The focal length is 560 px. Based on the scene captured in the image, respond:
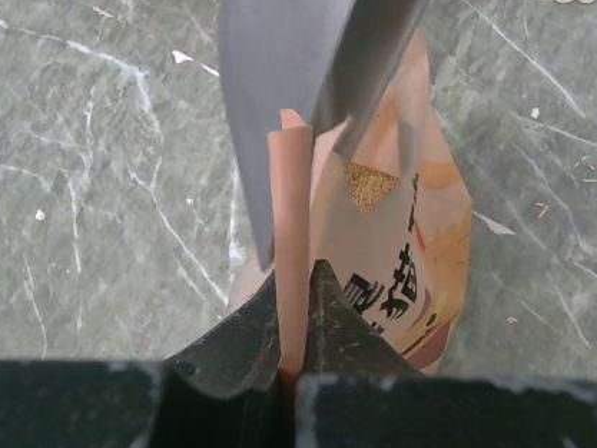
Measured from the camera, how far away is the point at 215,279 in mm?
414

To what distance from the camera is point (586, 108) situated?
1.218ft

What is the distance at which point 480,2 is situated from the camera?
0.42 m

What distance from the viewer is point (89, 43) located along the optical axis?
0.52 m

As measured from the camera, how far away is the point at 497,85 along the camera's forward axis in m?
0.40

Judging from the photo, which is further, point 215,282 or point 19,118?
point 19,118

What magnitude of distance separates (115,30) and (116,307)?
0.26 metres

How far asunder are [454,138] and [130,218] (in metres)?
0.26

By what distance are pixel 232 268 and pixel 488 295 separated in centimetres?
18.0

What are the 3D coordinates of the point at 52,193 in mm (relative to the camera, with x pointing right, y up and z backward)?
(-207, 26, -482)

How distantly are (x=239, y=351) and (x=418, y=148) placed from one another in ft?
0.45

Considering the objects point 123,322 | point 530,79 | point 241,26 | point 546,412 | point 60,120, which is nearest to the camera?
point 546,412

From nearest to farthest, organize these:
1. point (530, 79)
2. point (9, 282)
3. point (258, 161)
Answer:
1. point (258, 161)
2. point (530, 79)
3. point (9, 282)

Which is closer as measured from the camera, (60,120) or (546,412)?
(546,412)

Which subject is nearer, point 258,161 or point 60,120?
point 258,161

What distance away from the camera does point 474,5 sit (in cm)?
42.0

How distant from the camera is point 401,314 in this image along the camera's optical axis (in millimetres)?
213

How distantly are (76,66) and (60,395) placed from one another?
542mm

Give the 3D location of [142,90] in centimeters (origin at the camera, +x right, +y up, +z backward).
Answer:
(-13.4, 11.5, -48.8)

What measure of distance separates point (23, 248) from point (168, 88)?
178mm

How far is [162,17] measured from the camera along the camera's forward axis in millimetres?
507

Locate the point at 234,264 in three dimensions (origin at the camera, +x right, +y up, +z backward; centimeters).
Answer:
(-4.6, -2.9, -41.3)

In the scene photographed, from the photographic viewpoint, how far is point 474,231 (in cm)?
36.9
